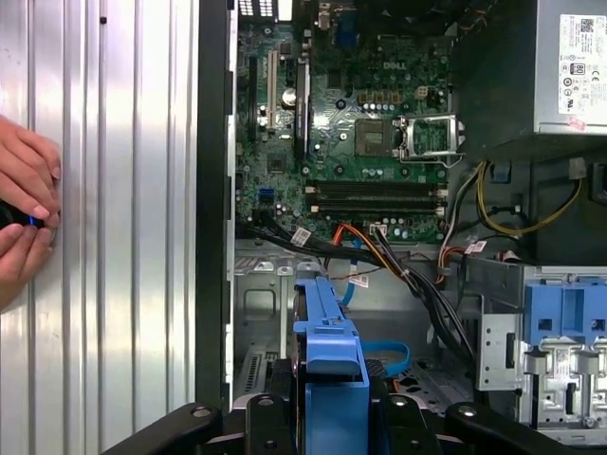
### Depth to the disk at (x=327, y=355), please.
Its depth is about 13.0 centimeters.

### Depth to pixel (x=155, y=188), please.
Its depth is about 43.8 centimeters.

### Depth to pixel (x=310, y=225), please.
Its depth is about 42.5 centimeters.

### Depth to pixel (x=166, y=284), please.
Its depth is about 44.0 centimeters.

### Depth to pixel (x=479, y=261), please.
Its depth is about 35.1 centimeters.

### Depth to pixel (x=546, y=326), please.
Its depth is about 28.8 centimeters.

